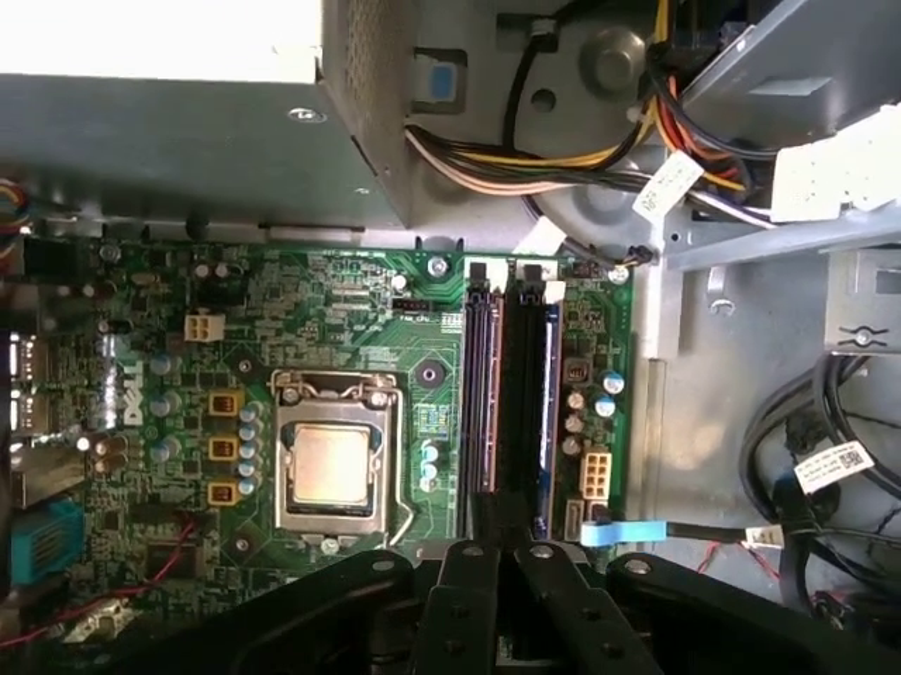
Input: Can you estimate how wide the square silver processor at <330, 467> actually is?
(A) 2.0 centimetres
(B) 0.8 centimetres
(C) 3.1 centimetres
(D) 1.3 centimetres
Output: C
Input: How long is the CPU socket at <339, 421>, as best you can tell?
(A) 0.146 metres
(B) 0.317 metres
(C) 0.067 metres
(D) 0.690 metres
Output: C
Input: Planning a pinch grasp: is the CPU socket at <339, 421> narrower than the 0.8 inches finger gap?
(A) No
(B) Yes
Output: A
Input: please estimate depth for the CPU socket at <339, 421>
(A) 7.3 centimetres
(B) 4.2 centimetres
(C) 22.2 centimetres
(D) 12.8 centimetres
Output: C
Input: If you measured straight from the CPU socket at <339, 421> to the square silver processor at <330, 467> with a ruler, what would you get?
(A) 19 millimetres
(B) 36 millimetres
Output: A
